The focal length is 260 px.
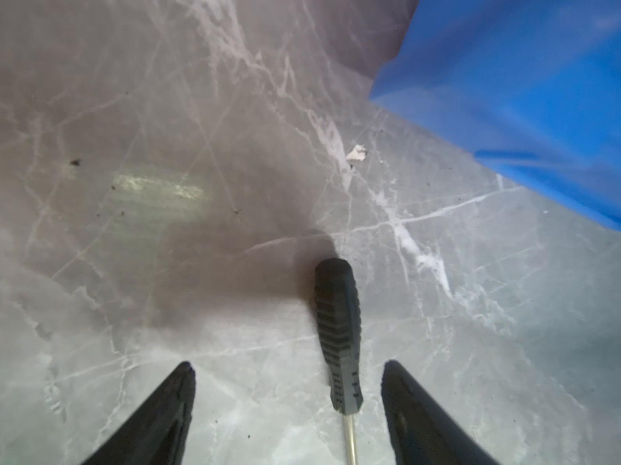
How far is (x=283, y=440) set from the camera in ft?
0.473

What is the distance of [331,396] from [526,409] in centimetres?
14.2

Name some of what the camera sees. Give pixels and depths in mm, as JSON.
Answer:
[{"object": "desk", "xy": [88, 241], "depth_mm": 92}, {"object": "screwdriver", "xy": [338, 322], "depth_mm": 111}]

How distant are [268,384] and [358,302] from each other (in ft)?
0.202

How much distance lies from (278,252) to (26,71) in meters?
0.099

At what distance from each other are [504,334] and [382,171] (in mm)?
121

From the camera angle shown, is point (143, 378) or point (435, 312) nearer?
point (143, 378)

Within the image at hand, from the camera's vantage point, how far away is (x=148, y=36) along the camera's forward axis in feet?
0.255

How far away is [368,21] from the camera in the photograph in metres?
0.091

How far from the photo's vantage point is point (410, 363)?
0.482ft

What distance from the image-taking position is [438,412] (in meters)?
0.073

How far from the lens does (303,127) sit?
9.7 centimetres

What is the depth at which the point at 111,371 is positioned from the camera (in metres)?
0.109

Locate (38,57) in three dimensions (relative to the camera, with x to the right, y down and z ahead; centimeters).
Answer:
(-8.4, -5.0, 7.3)

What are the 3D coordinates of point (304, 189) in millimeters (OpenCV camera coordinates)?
(-3, -16, 104)

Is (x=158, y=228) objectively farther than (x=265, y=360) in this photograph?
No

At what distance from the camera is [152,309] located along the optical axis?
10.5 cm

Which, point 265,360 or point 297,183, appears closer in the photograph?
point 297,183
